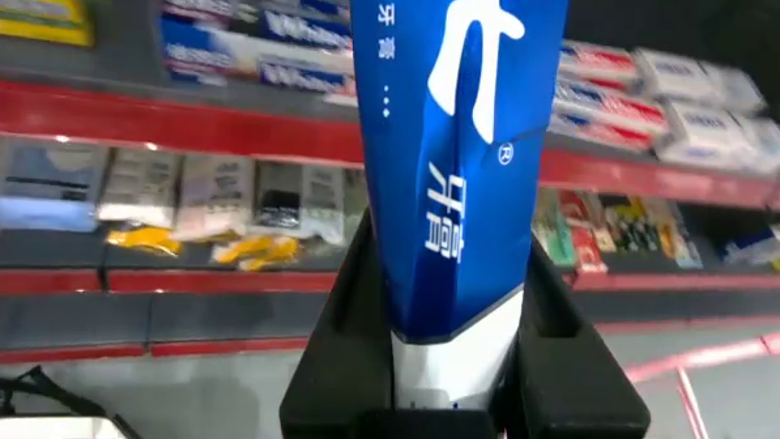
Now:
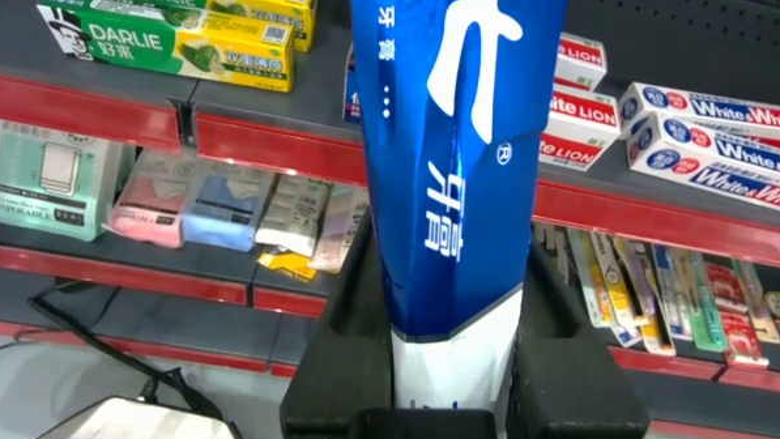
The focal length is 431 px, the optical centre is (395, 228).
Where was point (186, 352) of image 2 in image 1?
[43, 351]
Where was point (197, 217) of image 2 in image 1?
[14, 199]
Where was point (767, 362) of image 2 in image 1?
[606, 267]
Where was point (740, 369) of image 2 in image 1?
[588, 276]
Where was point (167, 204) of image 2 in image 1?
out of view
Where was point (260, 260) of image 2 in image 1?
[110, 239]
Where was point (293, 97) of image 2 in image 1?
[98, 52]
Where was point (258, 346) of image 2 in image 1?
[129, 330]
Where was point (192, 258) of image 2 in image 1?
[18, 247]
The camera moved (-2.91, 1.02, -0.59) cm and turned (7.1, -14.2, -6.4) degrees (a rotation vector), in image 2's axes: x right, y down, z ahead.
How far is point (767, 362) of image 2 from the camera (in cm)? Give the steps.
Match in image 1: (606, 267)
Lens distortion: small
With the camera's turn undone = (606, 267) rotated by (-7.1, 14.2, 6.4) degrees = (758, 369)
Disparity in x = 758 - 767 = -9 px, too small to triangulate
Depth by eye ≈ 77.2 cm
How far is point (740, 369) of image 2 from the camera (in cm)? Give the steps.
Match in image 1: (588, 276)
Lens distortion: small
With the camera's turn undone = (588, 276) rotated by (-7.1, 14.2, 6.4) degrees = (732, 376)
Disparity in x = 732 - 740 = -8 px, too small to triangulate
Depth by eye ≈ 76.9 cm
